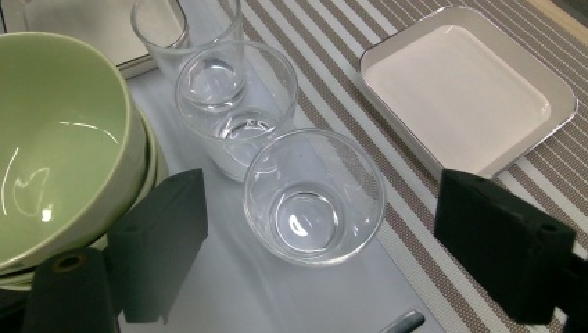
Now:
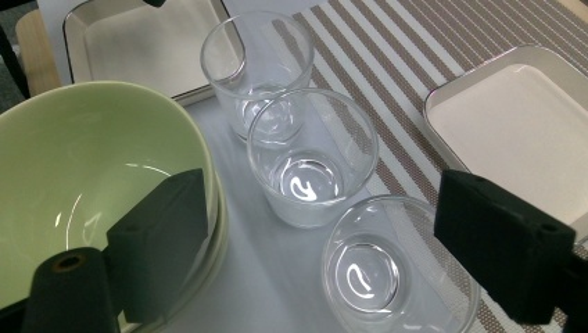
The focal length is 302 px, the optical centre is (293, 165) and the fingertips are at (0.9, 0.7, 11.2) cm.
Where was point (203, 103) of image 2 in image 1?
[149, 74]
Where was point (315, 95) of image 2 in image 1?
[249, 49]
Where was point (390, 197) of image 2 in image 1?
[313, 129]
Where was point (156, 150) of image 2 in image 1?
[88, 107]
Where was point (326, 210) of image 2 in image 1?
[263, 159]
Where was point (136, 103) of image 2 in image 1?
[62, 55]
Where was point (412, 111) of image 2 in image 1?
[350, 70]
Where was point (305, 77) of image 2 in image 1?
[235, 27]
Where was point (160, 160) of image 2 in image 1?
[93, 117]
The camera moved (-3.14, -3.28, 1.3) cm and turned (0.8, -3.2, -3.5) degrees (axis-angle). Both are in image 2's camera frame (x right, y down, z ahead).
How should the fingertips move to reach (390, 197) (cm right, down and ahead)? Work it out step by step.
Same point in image 1: (313, 129)
Lens distortion: small
Without the rotation = (313, 129) rotated by (-0.8, 3.2, 3.5) degrees = (332, 135)
Shift in y = 135 - 197 = -62 px
Pixels from centre = 135 - 165 = -30 px
Depth = (focal length * move down - pixels from centre * move ahead) / shift = (302 * (-3.28) - (-30) * 1.3) / (-62) = (-990.56 - (-39)) / (-62) = -951.56 / (-62) = 15.3 cm
Right of the camera = (x - centre x) * depth / focal length = (390 - 293) * 15.3 / 302 = 4.9 cm
Down from the camera = (y - centre y) * depth / focal length = (197 - 165) * 15.3 / 302 = 1.6 cm
Offset = (right, down, depth) - fingertips = (4.9, 1.6, 15.3) - (0.9, 0.7, 11.2) = (4.0, 0.9, 4.1) cm
If I closed now, would that point be between the fingertips? no
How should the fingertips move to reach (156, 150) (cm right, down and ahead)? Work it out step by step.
Same point in image 1: (88, 107)
Lens distortion: small
Without the rotation = (88, 107) rotated by (-0.8, 3.2, 3.5) degrees = (116, 102)
Shift in y = 102 - 150 = -48 px
Pixels from centre = 102 - 165 = -63 px
Depth = (focal length * move down - pixels from centre * move ahead) / shift = (302 * (-3.28) - (-63) * 1.3) / (-48) = (-990.56 - (-81.9)) / (-48) = -908.66 / (-48) = 18.9 cm
Right of the camera = (x - centre x) * depth / focal length = (156 - 293) * 18.9 / 302 = -8.6 cm
Down from the camera = (y - centre y) * depth / focal length = (150 - 165) * 18.9 / 302 = -0.9 cm
Offset = (right, down, depth) - fingertips = (-8.6, -0.9, 18.9) - (0.9, 0.7, 11.2) = (-9.5, -1.6, 7.7) cm
If I closed now, would that point be between the fingertips? no
